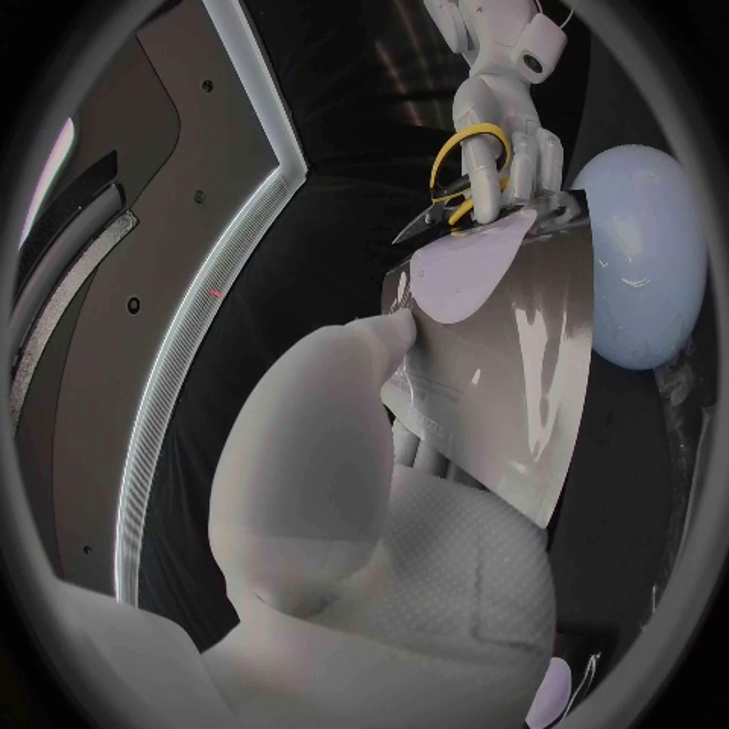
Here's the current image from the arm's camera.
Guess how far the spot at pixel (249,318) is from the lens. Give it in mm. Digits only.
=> 1019
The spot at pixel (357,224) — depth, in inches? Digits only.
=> 39.9
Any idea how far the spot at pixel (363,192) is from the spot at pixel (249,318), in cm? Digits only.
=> 91.0
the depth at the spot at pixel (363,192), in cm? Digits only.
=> 110.0
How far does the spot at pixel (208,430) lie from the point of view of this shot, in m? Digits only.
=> 0.851
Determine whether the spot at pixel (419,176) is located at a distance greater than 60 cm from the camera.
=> yes
